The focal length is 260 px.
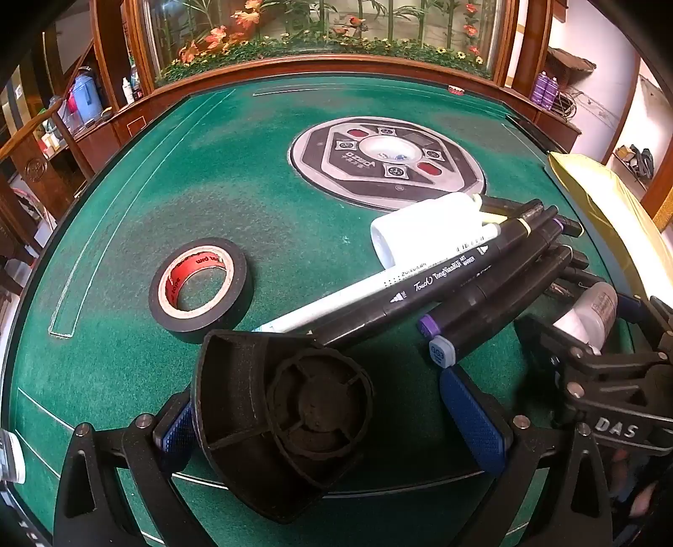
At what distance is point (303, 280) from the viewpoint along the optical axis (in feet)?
0.46

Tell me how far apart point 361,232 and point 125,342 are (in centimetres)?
16.5

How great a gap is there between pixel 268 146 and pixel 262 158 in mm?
27

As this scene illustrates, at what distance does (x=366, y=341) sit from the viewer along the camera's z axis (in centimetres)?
12.1

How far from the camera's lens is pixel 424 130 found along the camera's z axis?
10.19 inches

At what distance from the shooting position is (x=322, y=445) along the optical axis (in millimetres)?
77

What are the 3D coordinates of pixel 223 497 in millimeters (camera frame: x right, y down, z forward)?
(-48, 91, 79)

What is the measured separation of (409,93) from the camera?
36.8 cm

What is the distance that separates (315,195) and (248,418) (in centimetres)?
15.7

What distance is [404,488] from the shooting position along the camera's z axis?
0.08 metres

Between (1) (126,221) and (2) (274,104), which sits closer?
(1) (126,221)

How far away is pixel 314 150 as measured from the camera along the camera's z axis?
0.716 ft

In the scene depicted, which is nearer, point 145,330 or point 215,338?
point 215,338

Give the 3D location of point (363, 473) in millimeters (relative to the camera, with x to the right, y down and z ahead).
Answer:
(13, 77, 88)

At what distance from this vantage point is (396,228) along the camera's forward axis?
0.12 meters

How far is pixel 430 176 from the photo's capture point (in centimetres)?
19.8

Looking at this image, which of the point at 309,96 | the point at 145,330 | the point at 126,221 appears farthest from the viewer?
the point at 309,96

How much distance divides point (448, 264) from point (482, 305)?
27mm

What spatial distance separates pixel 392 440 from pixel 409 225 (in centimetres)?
9.8

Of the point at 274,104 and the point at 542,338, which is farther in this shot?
the point at 274,104

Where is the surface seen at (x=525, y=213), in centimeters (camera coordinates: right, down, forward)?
(13.0, -5.1, 13.2)

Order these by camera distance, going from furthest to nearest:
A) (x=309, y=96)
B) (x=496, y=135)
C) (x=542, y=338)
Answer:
(x=309, y=96) > (x=496, y=135) > (x=542, y=338)

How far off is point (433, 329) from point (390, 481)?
70 millimetres
